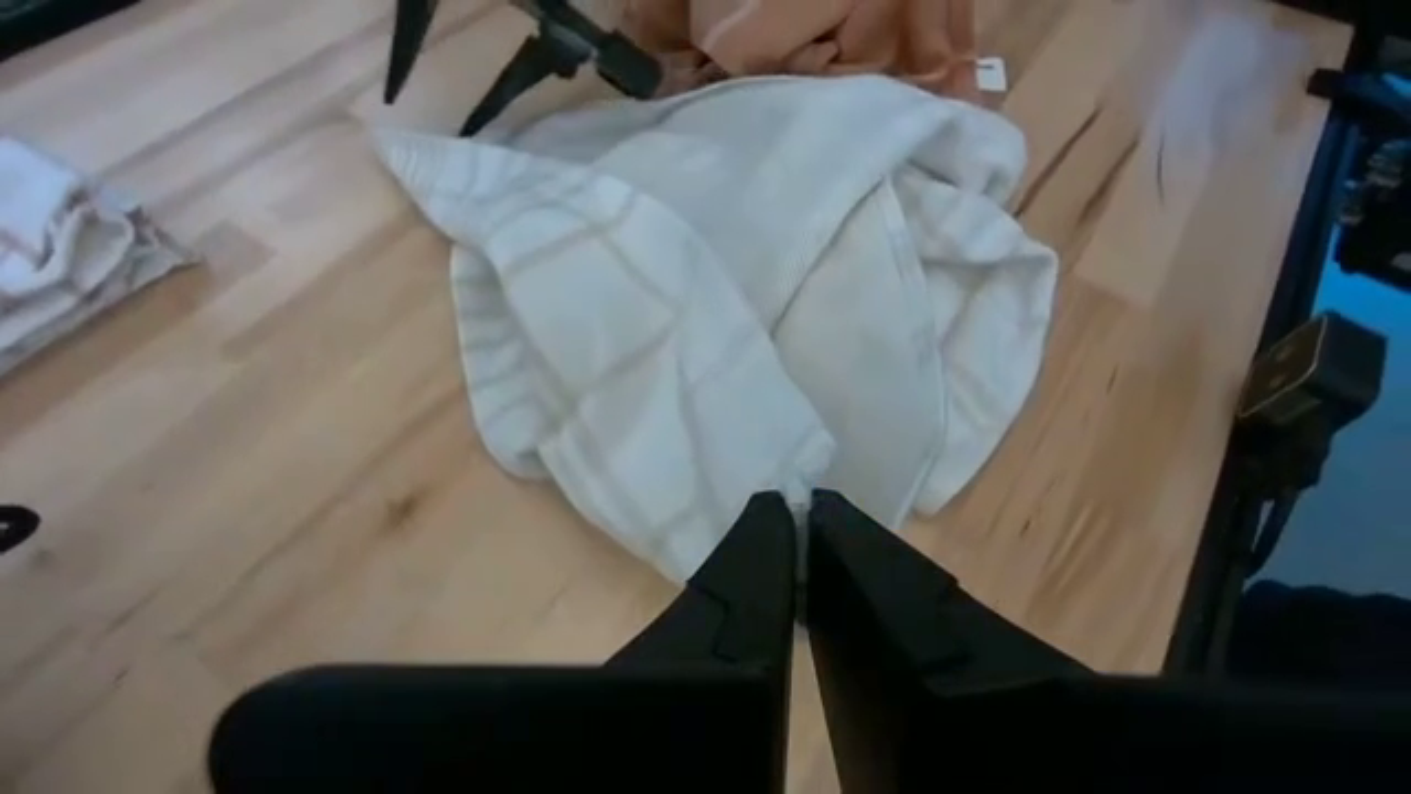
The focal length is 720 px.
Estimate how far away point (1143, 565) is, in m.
0.300
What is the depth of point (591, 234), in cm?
31.2
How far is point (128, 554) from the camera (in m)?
0.281
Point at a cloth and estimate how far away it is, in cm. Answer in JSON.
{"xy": [752, 276], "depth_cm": 31.7}
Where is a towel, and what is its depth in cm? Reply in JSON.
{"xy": [717, 40], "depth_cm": 40.9}
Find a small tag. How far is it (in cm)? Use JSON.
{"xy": [993, 76], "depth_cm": 48.8}
